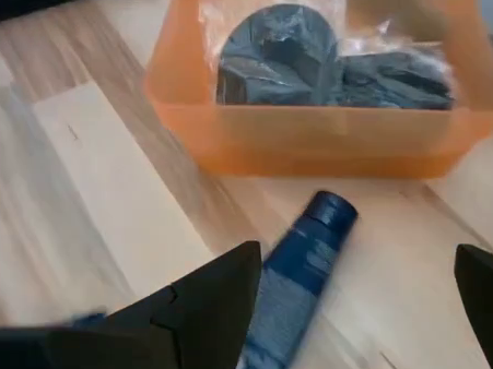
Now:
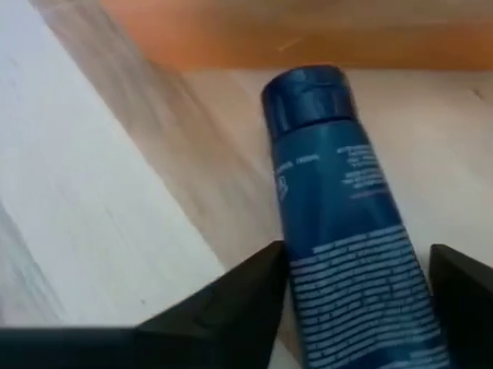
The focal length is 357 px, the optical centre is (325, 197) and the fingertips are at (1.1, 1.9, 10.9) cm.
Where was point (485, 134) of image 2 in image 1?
[405, 220]
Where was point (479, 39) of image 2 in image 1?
[400, 164]
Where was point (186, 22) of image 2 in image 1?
[229, 151]
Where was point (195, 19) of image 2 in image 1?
[235, 149]
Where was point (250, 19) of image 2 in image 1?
[266, 153]
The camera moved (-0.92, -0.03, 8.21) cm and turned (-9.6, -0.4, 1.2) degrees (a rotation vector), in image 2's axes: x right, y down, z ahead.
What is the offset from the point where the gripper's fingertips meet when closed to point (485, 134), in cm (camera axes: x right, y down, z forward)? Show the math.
Same point in image 1: (405, 220)
Lens distortion: small
With the camera's turn undone = (405, 220) rotated by (9.6, 0.4, -1.2) degrees = (408, 158)
Disparity in x = 408 - 485 = -77 px
Pixels from centre = 408 - 325 = 83 px
Depth = (focal length * move right - pixels from centre * move ahead) / disparity = (357 * (-0.92) - 83 * 8.21) / (-77) = (-328.44 - 681.43) / (-77) = -1009.87 / (-77) = 13.1 cm
Right of the camera = (x - centre x) * depth / focal length = (485 - 325) * 13.1 / 357 = 5.9 cm
Down from the camera = (y - centre y) * depth / focal length = (134 - 197) * 13.1 / 357 = -2.3 cm
Offset = (right, down, depth) - fingertips = (5.9, -2.3, 13.1) - (1.1, 1.9, 10.9) = (4.8, -4.2, 2.2) cm
Between the fingers? no
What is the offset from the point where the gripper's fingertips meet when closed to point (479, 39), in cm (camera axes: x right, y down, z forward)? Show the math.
Same point in image 1: (400, 164)
Lens distortion: small
With the camera's turn undone = (400, 164) rotated by (9.6, 0.4, -1.2) degrees = (404, 100)
Disparity in x = 404 - 479 = -75 px
Pixels from centre = 404 - 325 = 79 px
Depth = (focal length * move right - pixels from centre * move ahead) / disparity = (357 * (-0.92) - 79 * 8.21) / (-75) = (-328.44 - 648.59) / (-75) = -977.03 / (-75) = 13.0 cm
Right of the camera = (x - centre x) * depth / focal length = (479 - 325) * 13.0 / 357 = 5.6 cm
Down from the camera = (y - centre y) * depth / focal length = (39 - 197) * 13.0 / 357 = -5.8 cm
Offset = (right, down, depth) - fingertips = (5.6, -5.8, 13.0) - (1.1, 1.9, 10.9) = (4.5, -7.7, 2.1) cm
Between the fingers? no
